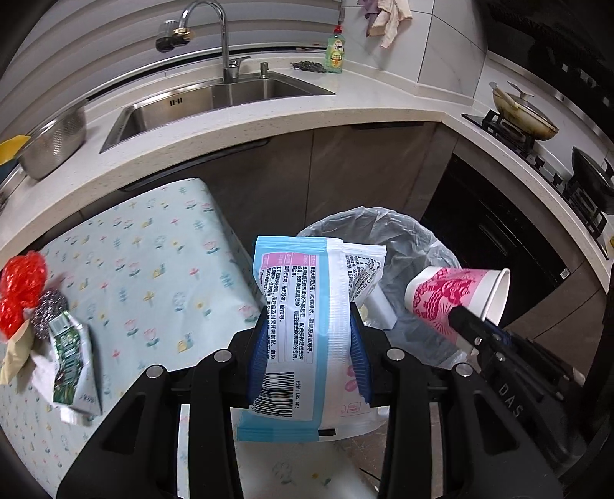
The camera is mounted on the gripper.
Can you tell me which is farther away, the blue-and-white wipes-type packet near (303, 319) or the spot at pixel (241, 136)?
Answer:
The spot at pixel (241, 136) is the farther one.
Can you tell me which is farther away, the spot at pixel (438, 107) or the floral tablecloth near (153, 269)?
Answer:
The spot at pixel (438, 107) is the farther one.
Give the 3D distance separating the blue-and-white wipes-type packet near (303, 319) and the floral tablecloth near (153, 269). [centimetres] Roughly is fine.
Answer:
Roughly 23 centimetres.
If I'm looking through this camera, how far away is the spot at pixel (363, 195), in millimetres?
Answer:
Approximately 733 millimetres.
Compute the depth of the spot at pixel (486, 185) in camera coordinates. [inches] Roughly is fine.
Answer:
About 23 inches.
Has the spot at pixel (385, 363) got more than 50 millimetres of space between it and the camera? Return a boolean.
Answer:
true
